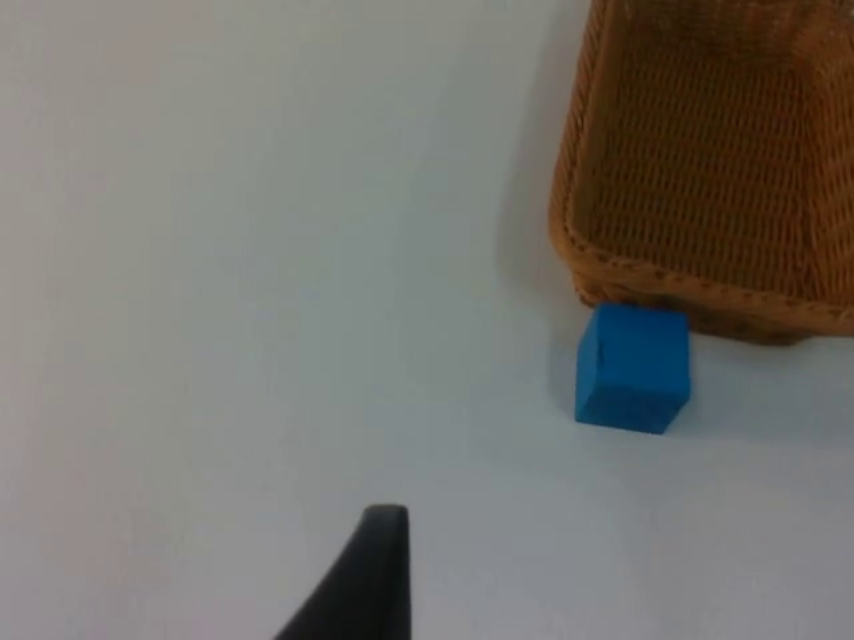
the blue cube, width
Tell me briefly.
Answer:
About 2.5 in, judging by the image.
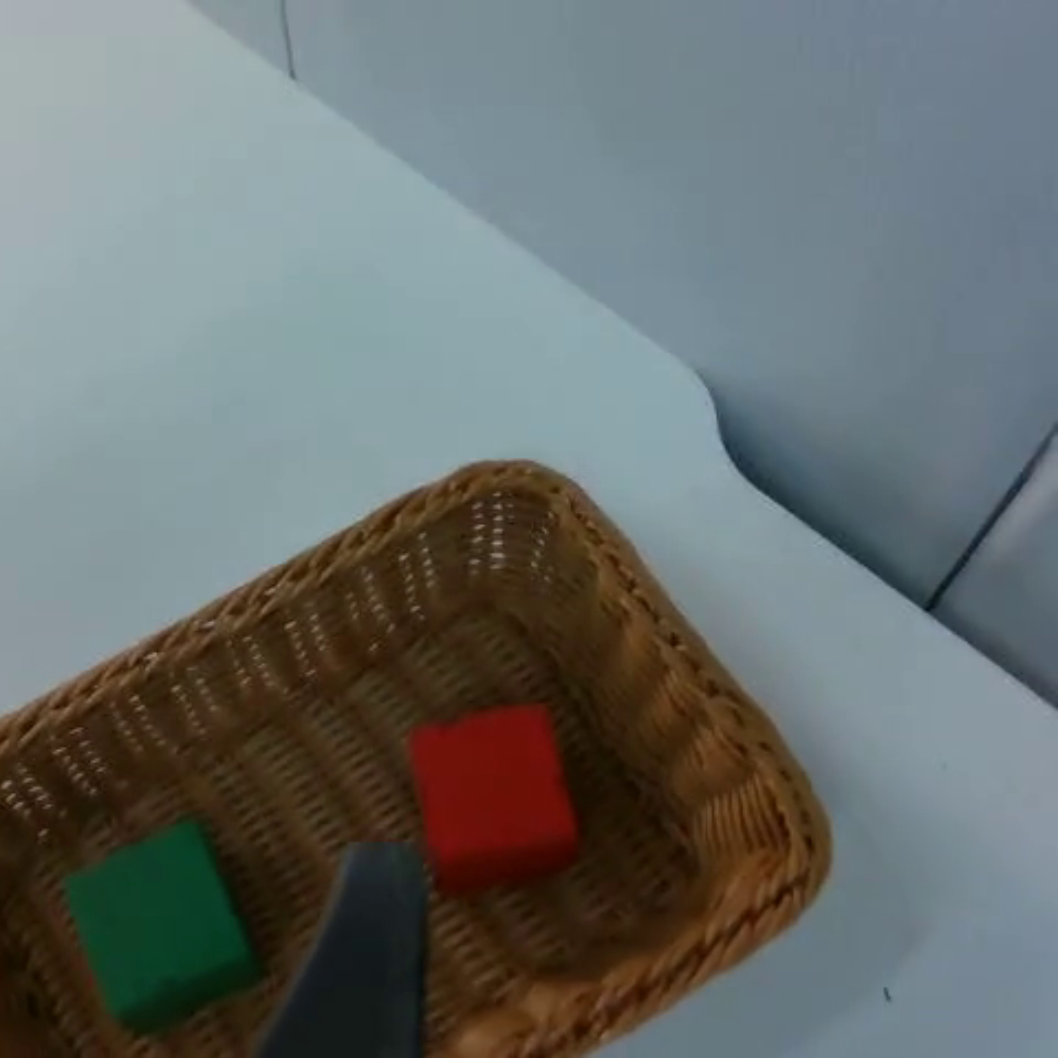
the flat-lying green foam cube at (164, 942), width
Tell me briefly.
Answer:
About 1.9 in, judging by the image.
